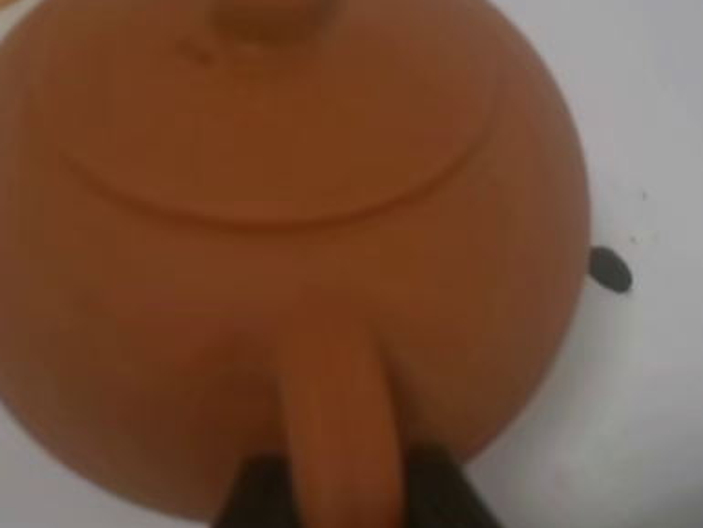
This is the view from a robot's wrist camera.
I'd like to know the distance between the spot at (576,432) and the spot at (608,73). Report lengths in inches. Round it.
3
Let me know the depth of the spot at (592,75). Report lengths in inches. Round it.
9
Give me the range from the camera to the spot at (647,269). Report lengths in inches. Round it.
8
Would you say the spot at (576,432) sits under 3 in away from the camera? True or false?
False.
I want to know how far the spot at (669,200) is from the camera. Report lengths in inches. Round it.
9
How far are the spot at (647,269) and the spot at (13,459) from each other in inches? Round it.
5
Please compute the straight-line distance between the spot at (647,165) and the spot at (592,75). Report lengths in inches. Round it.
1
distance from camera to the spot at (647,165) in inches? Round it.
9
